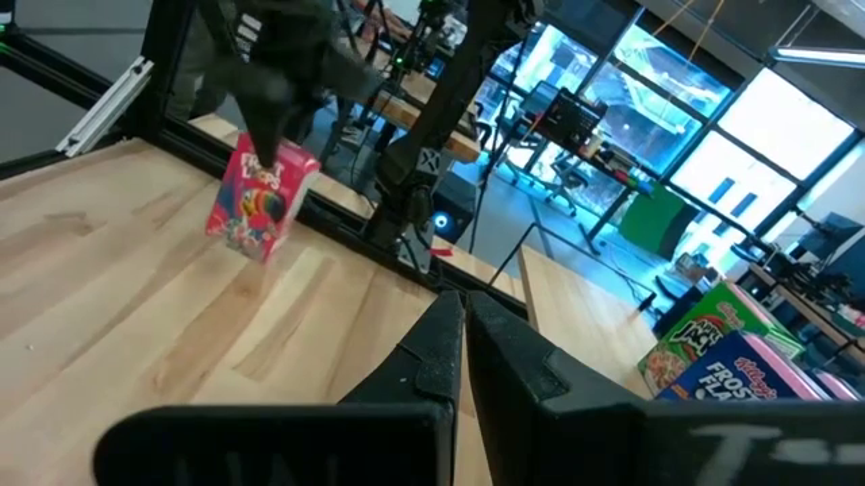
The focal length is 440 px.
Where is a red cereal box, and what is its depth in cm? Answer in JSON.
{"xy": [260, 196], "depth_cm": 43.6}
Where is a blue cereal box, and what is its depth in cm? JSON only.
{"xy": [739, 371], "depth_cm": 27.3}
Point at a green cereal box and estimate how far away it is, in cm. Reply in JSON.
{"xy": [727, 311], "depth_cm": 38.7}
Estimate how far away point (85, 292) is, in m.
0.37
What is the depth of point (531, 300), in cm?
46.1
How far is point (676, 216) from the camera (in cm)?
410.4
